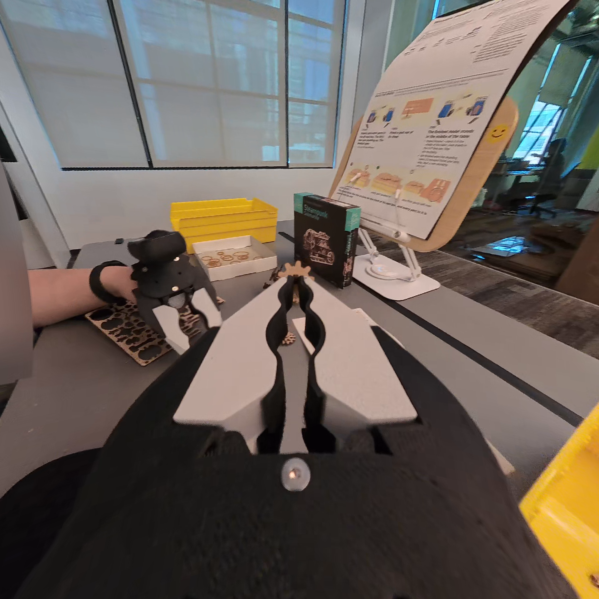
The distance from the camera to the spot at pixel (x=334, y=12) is 2.72 m.
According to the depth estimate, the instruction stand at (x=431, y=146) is 0.43 m from the camera.
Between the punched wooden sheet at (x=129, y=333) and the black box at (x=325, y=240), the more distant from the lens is the black box.
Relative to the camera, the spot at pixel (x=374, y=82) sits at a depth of 2.89 m.
